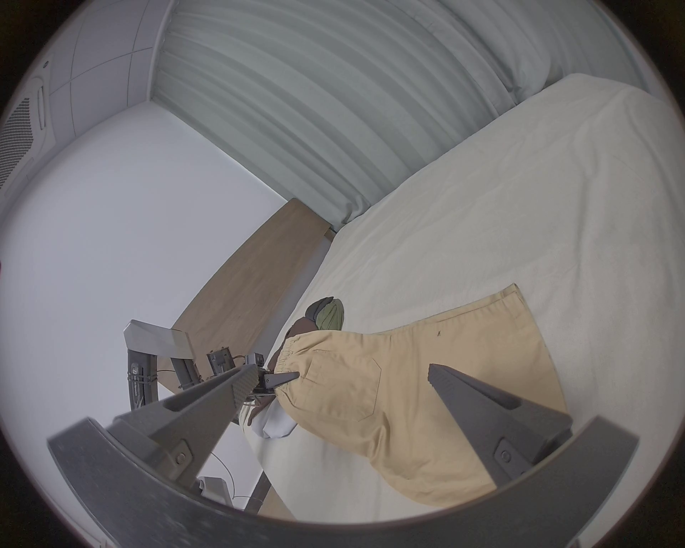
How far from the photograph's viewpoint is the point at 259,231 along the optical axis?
1.153m

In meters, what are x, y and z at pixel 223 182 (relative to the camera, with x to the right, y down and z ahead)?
(-0.893, -0.698, 1.166)

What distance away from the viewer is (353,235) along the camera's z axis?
1.097 metres

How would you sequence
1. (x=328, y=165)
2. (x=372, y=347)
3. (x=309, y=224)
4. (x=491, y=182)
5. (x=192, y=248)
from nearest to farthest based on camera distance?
(x=372, y=347) → (x=491, y=182) → (x=192, y=248) → (x=328, y=165) → (x=309, y=224)

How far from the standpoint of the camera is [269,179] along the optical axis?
1315 mm

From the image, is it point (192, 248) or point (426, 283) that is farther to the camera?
point (192, 248)

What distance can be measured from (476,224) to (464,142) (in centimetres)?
74.0

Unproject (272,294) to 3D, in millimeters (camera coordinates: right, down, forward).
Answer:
(-412, 119, 1050)

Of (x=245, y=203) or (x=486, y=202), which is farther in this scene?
(x=245, y=203)

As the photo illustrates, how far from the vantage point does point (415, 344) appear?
0.910 feet

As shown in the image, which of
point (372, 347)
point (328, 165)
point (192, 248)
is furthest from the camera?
point (328, 165)

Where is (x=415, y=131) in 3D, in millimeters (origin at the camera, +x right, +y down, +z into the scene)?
(403, -787, 822)

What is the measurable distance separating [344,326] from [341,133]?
1078 millimetres

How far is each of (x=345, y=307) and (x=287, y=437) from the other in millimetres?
418

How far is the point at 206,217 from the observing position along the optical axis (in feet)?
3.346

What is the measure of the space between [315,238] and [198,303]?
90.3cm

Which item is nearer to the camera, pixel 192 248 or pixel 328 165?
pixel 192 248

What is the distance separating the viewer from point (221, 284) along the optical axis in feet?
2.977

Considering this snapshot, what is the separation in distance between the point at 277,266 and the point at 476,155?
1178 mm

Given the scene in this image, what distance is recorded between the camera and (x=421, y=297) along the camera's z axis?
1.205 feet

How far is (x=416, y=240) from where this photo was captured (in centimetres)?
52.1

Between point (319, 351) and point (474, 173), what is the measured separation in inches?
27.23

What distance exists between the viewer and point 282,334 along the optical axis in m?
0.895
